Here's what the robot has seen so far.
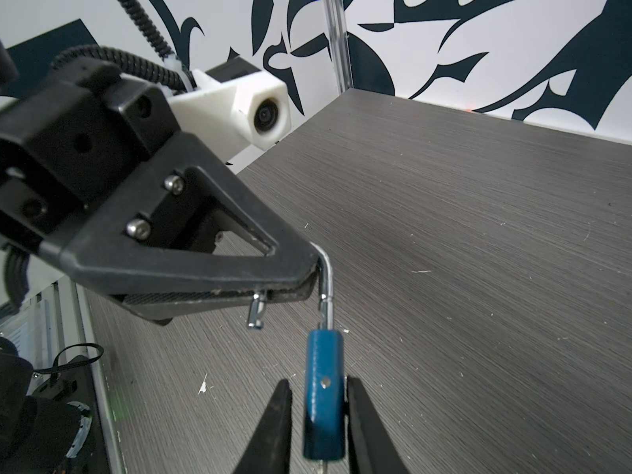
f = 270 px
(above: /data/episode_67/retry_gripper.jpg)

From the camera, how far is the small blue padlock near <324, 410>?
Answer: Approximately 7.7 cm.
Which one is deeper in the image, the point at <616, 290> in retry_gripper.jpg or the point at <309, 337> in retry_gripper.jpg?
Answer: The point at <616, 290> in retry_gripper.jpg.
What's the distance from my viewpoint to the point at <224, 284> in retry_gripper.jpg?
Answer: Approximately 9.5 cm.
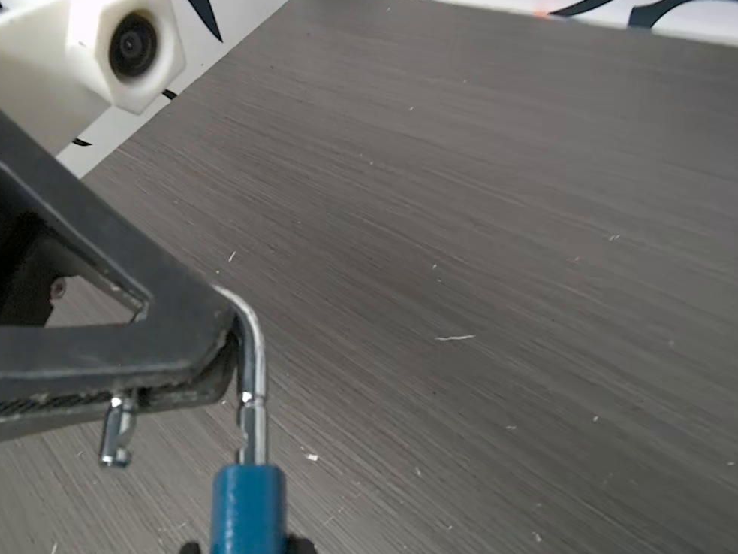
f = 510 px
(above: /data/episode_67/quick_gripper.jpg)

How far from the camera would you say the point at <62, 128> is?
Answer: Approximately 13.9 cm.
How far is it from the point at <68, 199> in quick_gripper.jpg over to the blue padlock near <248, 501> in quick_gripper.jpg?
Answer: Approximately 6.7 cm.
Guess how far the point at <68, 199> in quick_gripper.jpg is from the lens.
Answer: Approximately 9.4 cm.
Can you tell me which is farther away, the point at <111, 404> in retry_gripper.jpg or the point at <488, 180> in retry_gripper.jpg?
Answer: The point at <488, 180> in retry_gripper.jpg.
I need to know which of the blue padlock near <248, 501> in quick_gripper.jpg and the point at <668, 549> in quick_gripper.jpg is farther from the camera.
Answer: The point at <668, 549> in quick_gripper.jpg.
